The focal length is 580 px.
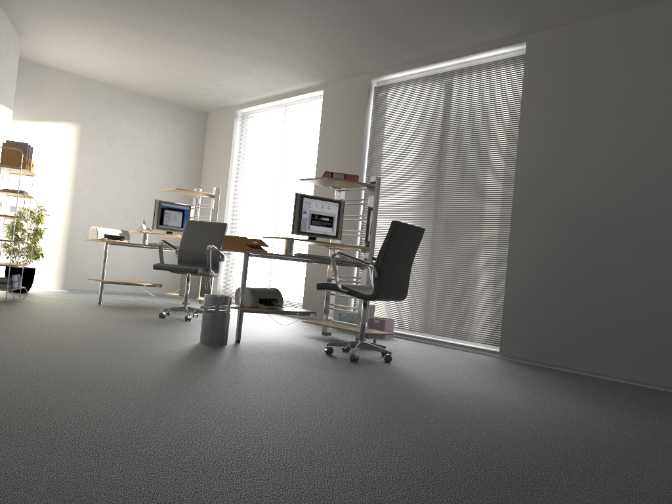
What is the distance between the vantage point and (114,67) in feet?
24.7

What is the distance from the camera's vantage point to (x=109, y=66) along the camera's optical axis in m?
7.54

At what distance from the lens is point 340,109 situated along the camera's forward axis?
715cm

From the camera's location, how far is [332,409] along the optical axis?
2720 millimetres

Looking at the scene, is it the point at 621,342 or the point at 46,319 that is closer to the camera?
the point at 621,342

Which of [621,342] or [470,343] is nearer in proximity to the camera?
[621,342]

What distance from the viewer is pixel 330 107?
730 cm

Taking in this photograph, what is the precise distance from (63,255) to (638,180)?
706cm

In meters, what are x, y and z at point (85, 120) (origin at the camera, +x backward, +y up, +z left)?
(-8.14, 1.84, 3.50)

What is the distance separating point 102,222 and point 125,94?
1914mm

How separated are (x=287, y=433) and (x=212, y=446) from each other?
1.12 ft

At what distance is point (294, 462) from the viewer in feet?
6.34

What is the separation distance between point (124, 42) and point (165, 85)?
155 cm

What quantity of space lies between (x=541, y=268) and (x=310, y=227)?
208cm

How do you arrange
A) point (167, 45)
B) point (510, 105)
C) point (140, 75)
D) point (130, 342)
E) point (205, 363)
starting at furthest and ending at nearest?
point (140, 75)
point (167, 45)
point (510, 105)
point (130, 342)
point (205, 363)

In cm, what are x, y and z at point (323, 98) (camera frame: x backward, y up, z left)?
(-742, 196, 16)

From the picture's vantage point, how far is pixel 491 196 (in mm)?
5588

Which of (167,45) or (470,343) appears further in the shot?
(167,45)

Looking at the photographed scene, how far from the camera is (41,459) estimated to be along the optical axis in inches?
68.4

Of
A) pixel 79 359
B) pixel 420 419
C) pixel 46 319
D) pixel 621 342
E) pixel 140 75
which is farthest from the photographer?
pixel 140 75

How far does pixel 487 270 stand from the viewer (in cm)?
555

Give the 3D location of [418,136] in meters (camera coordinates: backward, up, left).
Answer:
(-6.32, 1.26, -0.89)

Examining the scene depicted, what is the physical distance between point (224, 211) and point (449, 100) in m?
4.13
